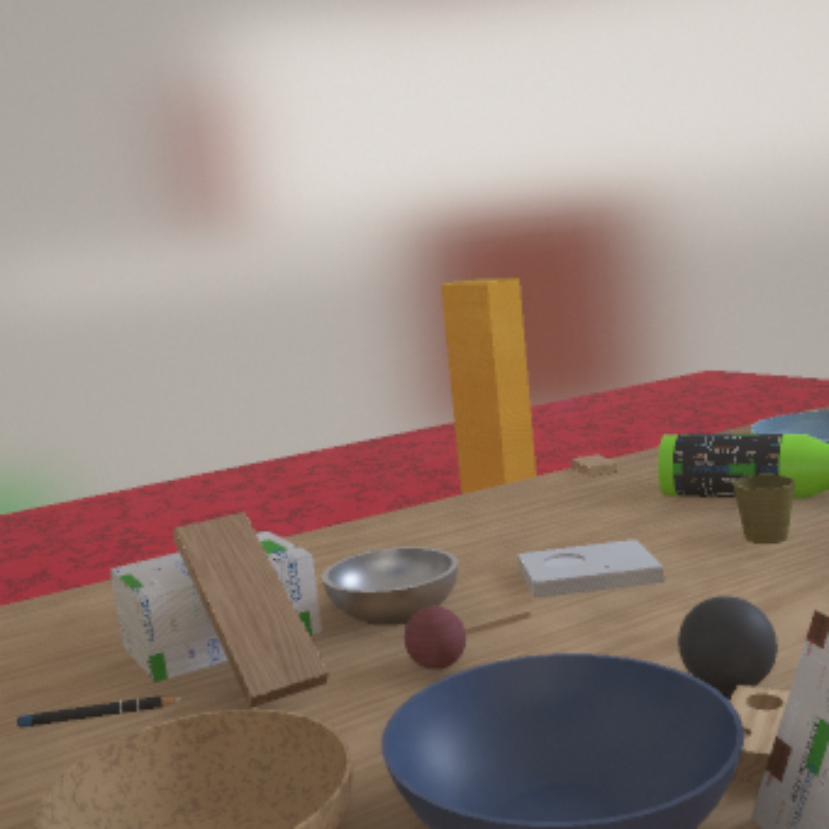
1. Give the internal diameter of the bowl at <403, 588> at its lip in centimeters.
9.8
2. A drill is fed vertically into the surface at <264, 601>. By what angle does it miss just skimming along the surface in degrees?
55
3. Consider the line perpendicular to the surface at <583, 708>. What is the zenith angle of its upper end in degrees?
55
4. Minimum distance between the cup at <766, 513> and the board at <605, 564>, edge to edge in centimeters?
9.3
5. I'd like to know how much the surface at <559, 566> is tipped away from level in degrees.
2
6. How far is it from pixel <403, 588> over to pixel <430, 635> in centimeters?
8.3
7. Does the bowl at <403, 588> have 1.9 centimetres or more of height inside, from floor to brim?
yes
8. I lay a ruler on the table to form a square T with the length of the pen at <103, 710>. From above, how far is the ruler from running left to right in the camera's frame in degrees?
85
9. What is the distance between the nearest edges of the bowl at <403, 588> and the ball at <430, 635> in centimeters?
4.6
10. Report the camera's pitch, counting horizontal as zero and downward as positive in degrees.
10
